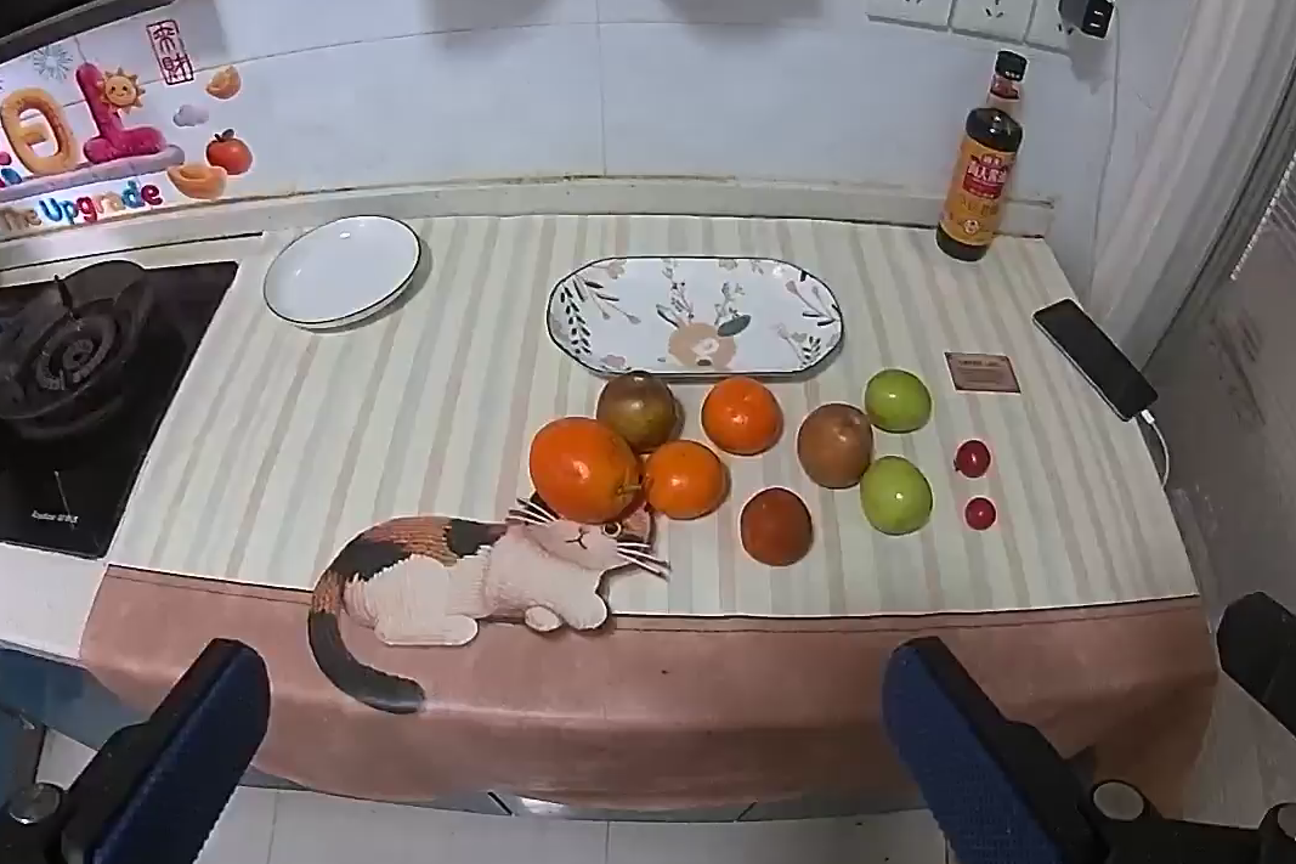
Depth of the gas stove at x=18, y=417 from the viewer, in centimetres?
64.7 cm
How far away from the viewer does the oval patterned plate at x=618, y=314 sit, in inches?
28.0 in
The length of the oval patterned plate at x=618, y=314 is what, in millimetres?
280 mm
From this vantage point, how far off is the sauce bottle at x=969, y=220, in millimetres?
711 mm
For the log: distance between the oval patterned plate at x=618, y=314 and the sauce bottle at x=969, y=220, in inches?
15.9 in
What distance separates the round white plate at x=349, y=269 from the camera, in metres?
0.783 m
